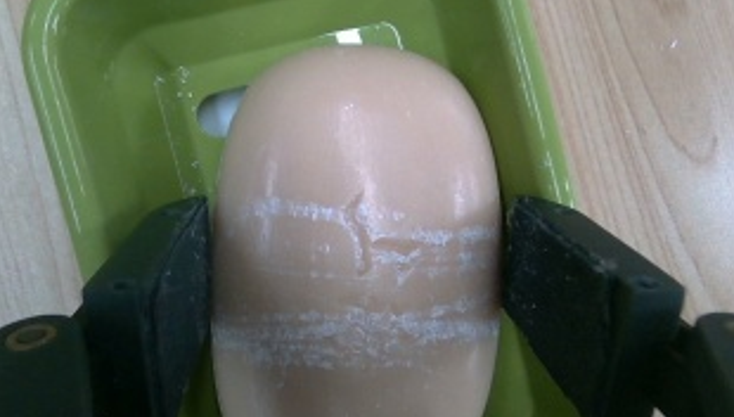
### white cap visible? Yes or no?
no

### How far from the camera would you say the green soap dish at x=79, y=77 is? (Use "none" if it's out of view.)
approximately 8.8 cm

